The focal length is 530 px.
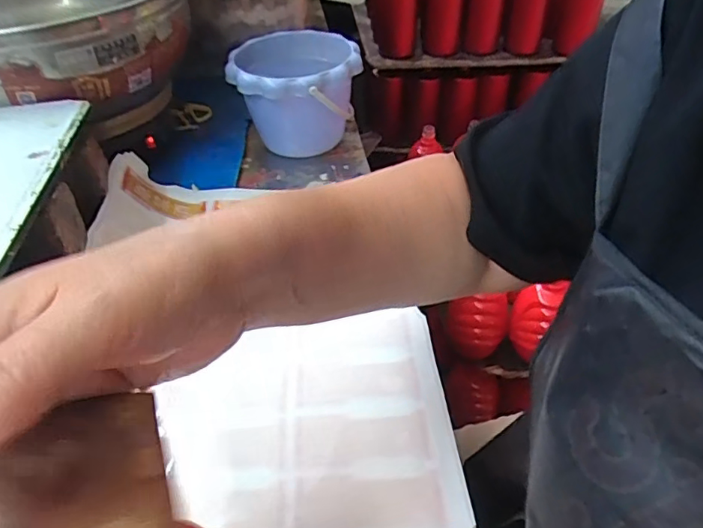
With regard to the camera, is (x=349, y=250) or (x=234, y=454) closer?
(x=349, y=250)

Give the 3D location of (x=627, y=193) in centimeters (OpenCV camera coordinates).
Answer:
(11.6, -3.0, 22.3)

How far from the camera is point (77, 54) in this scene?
468mm

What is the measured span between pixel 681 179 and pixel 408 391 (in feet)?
0.809

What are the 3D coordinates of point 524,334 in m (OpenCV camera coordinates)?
(0.270, 0.109, 0.829)

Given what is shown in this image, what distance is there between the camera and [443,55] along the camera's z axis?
47.67 inches

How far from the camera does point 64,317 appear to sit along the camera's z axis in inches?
6.01

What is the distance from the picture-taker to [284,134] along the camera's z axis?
2.049 ft

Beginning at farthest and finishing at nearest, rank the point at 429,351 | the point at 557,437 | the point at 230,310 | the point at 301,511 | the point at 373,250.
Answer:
the point at 429,351
the point at 301,511
the point at 373,250
the point at 557,437
the point at 230,310

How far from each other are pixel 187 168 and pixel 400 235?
412mm

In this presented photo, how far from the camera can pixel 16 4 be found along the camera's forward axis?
598mm

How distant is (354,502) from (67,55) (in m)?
0.437

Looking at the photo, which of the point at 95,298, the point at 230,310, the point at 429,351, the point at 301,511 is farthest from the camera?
the point at 429,351

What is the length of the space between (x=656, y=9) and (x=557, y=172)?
0.269 ft

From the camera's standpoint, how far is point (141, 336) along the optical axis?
0.548ft

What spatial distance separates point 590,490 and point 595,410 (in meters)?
0.032

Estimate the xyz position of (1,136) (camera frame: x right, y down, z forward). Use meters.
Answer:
(-0.291, -0.107, 0.443)

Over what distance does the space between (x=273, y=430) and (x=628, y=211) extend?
0.878 ft

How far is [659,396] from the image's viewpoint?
20.2 centimetres

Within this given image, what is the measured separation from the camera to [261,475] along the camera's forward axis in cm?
35.0

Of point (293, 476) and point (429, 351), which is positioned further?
point (429, 351)

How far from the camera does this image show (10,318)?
0.171 meters

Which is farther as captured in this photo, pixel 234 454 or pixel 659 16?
pixel 234 454
